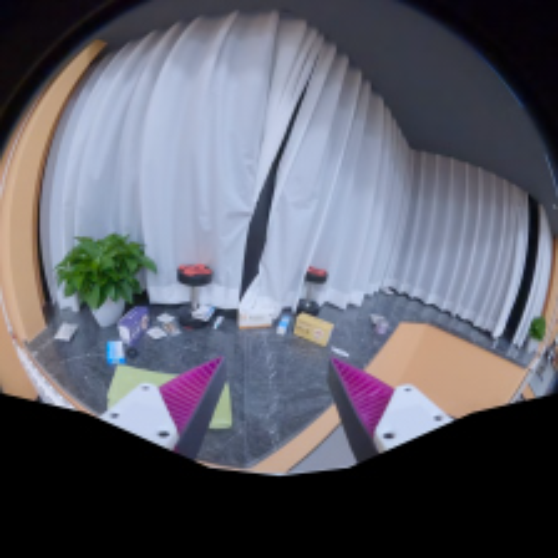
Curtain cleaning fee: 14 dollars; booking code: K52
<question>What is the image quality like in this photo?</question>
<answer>Low resolution, with strong fisheye distortion</answer>
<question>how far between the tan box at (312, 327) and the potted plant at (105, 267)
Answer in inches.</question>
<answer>35.9</answer>
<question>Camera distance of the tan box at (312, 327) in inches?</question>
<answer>39.5</answer>
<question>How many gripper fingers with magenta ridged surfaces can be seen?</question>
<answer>There are two gripper fingers with magenta ridged surfaces.</answer>
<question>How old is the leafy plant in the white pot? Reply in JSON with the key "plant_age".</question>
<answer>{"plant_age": "can't tell from the photo"}</answer>
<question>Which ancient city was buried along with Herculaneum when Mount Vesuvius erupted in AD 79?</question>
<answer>Pompeii was buried along with Herculaneum when Mount Vesuvius erupted in AD 79.</answer>
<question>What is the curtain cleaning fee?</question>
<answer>The curtain cleaning fee is 14 dollars.</answer>
